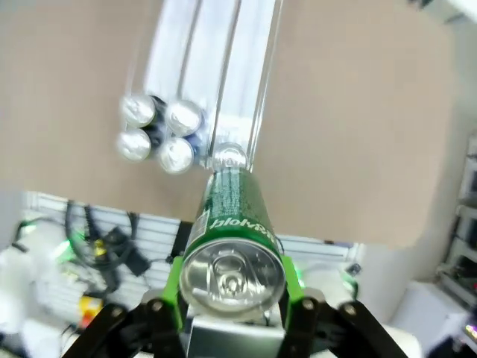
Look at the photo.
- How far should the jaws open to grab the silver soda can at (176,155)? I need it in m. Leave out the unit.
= 0.051
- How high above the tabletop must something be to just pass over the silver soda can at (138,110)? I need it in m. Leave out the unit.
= 0.127
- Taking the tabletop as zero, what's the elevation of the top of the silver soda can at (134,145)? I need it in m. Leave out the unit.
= 0.125
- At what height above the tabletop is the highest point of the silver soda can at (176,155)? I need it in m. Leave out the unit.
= 0.143
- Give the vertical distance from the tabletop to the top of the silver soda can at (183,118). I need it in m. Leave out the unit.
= 0.144
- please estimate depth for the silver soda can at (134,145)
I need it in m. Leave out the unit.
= 0.387
